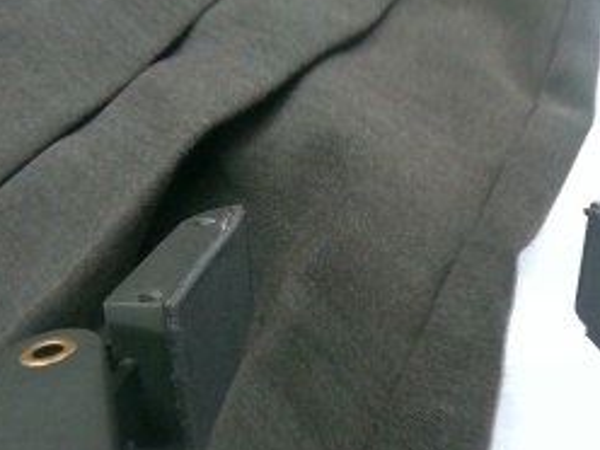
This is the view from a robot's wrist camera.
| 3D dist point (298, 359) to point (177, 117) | 0.080 m. |
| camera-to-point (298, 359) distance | 0.145 m. |
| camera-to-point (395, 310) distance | 0.144 m. |
